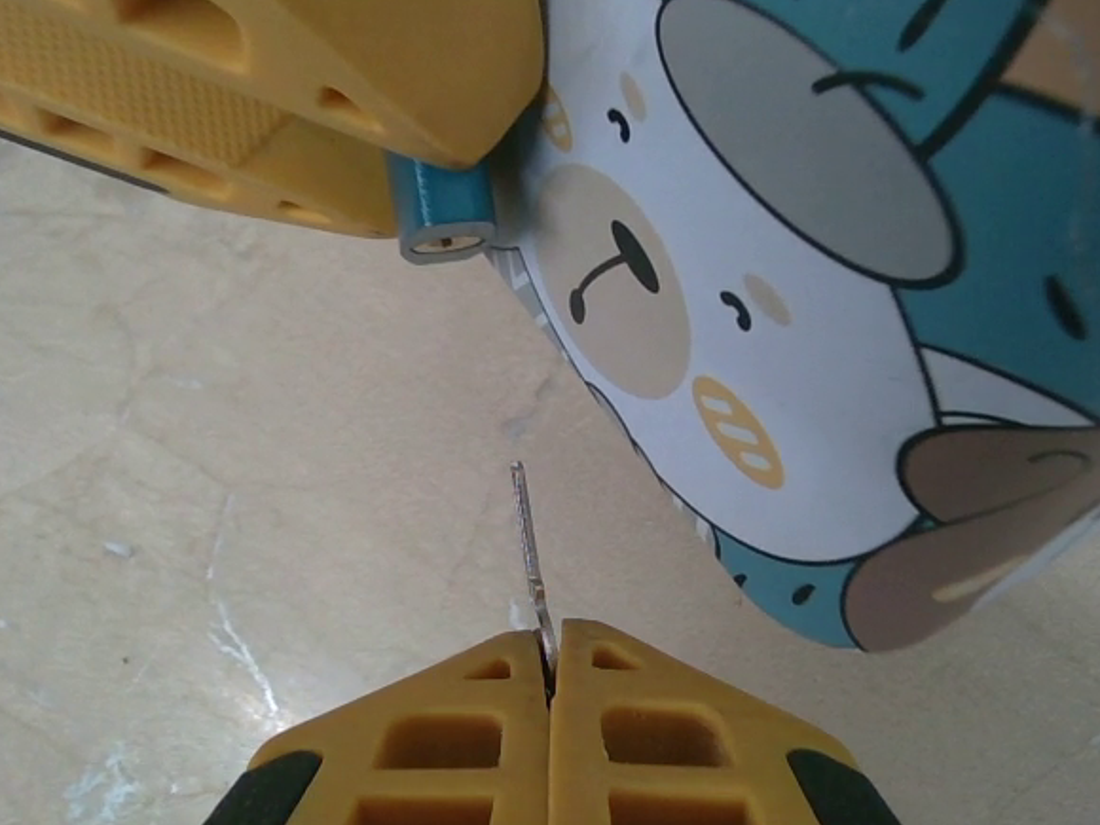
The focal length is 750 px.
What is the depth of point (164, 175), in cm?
9.2
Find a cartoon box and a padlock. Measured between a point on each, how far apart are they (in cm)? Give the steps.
Cartoon box: pixel (801, 230), depth: about 5.5 cm
Padlock: pixel (444, 209), depth: about 7.6 cm
Offset across the image: about 3.0 cm
Depth offset = 7.6 - 5.5 = 2.1 cm
Distance = sqrt(offset across the image^2 + depth offset^2) = sqrt(3.0^2 + 2.1^2) = 3.7 cm
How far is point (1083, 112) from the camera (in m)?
0.037
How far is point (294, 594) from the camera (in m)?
0.179
